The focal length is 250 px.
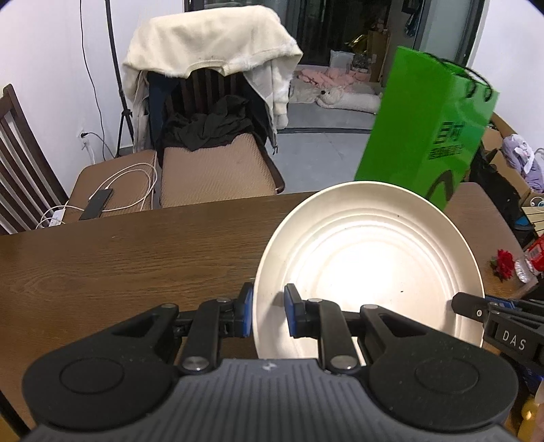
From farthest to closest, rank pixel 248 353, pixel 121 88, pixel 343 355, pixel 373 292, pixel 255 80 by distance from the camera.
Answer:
pixel 121 88
pixel 255 80
pixel 248 353
pixel 373 292
pixel 343 355

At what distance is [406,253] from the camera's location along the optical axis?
0.195 meters

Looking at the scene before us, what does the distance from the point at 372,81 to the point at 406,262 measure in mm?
3731

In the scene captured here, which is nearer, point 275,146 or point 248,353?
point 248,353

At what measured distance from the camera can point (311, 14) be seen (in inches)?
96.19

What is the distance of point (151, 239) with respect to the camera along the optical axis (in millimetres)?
360

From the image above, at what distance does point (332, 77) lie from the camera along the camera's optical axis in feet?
8.916

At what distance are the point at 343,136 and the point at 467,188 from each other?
167.2 cm

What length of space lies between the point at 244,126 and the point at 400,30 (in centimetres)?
312.2

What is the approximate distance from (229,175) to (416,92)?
27.69 inches

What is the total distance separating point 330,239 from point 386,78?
3.648 meters

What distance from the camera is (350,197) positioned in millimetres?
196

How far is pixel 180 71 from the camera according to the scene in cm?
78.9

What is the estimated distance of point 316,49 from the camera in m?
2.854

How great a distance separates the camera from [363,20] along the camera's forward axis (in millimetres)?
2547

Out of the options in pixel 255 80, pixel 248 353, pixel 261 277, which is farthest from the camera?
pixel 255 80

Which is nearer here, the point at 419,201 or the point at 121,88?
the point at 419,201

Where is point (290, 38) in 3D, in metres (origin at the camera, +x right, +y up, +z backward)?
(0.074, 0.730, -0.792)

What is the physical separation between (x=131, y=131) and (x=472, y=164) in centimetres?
196.2

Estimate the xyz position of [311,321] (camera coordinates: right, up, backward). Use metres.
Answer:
(0.017, -0.039, -0.100)

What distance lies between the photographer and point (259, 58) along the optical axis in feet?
2.696

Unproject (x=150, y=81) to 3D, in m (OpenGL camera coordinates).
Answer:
(-0.461, 0.553, -0.778)

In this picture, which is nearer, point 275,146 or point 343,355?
point 343,355
